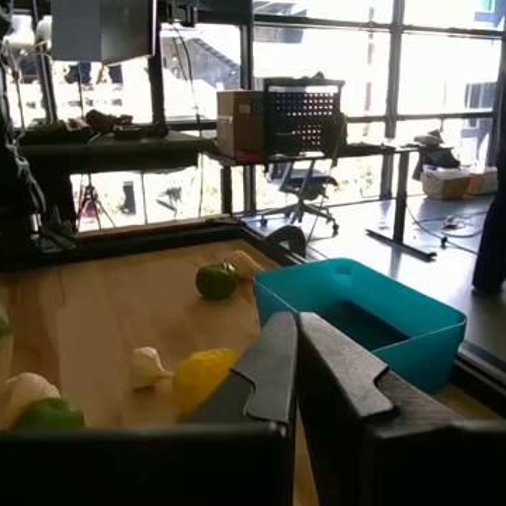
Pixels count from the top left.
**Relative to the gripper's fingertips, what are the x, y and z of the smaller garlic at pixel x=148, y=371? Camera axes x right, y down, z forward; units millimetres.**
[-106, 84, 286]

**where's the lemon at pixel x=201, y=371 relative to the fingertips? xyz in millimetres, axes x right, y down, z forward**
[-55, 73, 247]

